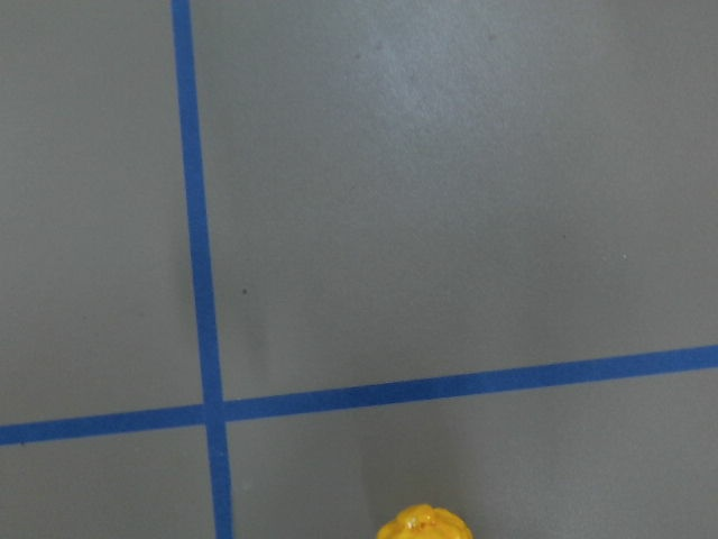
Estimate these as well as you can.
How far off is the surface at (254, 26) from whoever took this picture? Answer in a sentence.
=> I'd say 10 inches.
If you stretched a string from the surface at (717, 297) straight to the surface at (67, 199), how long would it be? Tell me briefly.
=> Estimated: 13 inches.
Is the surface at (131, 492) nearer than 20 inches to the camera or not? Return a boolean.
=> True
